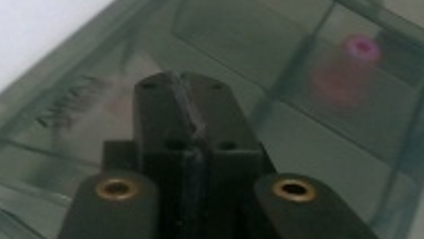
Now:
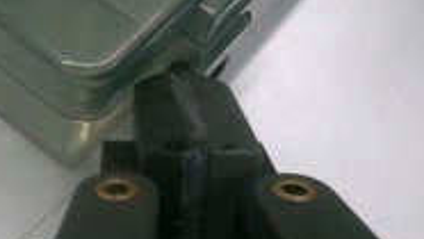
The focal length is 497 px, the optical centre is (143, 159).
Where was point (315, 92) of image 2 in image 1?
out of view
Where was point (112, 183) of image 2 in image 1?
on the gripper
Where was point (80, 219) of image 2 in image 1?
on the gripper
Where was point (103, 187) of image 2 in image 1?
on the gripper
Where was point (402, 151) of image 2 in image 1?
out of view
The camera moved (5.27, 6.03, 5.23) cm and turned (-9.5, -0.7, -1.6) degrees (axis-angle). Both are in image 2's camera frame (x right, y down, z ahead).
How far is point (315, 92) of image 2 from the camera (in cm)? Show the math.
Same point in image 1: out of view, so can't triangulate
Depth by eye ≈ 14.5 cm
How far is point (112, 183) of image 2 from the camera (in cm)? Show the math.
Same point in image 1: it moves with the camera, so can't triangulate
Depth by eye ≈ 8.3 cm
